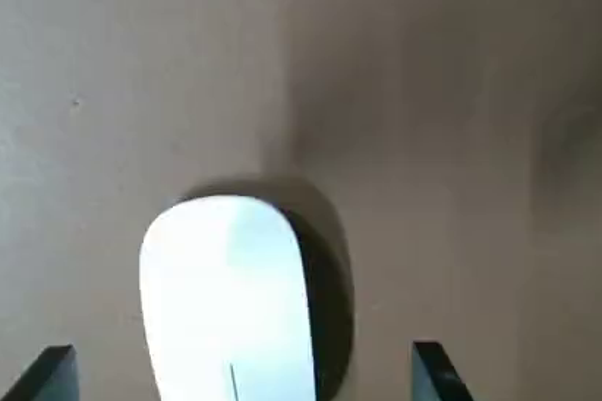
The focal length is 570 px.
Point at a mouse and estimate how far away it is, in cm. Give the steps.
Position in the image: (221, 262)
Opposite edges: (145, 332), (308, 316)
Size in pixels = sqrt((308 - 145)^2 + (332 - 316)^2) = 164 px
Actual size: about 6.0 cm
Distance from the camera = focal length * actual size / size in pixels = 570 * 6.0 / 164 = 20.9 cm
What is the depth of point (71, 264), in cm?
21.4
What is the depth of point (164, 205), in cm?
20.6
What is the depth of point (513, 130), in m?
0.196
